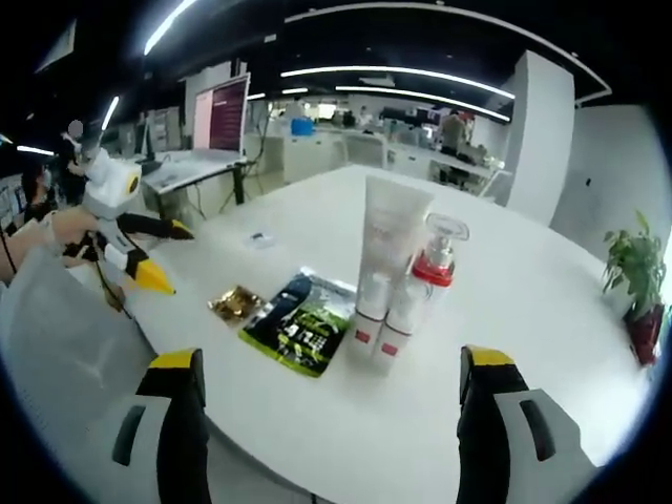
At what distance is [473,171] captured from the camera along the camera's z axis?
191.4 centimetres

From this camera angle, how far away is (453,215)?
0.643 m

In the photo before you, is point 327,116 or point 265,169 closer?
point 265,169

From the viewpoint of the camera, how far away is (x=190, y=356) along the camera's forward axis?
8.4 centimetres

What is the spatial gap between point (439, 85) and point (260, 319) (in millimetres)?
5930

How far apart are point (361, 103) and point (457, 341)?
580.7cm

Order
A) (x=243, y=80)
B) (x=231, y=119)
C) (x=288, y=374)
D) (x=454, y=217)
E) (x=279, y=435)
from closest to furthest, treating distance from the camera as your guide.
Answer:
1. (x=279, y=435)
2. (x=288, y=374)
3. (x=243, y=80)
4. (x=231, y=119)
5. (x=454, y=217)

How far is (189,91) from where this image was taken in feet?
8.993

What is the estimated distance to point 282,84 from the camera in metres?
4.218

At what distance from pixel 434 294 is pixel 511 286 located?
34.4 centimetres

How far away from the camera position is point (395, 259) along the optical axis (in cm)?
19.1

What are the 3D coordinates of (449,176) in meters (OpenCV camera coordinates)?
(1.822, -1.192, 2.963)

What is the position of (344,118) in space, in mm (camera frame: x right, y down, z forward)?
(312, -3340, 4753)

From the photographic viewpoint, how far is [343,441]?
153mm

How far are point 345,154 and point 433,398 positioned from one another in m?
2.175

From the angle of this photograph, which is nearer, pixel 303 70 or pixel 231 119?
pixel 231 119

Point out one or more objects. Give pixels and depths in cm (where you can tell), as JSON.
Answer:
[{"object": "red-capped pump bottle", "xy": [434, 263], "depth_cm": 17.3}, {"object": "white counter", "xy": [546, 305]}]

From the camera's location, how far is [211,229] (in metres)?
0.472
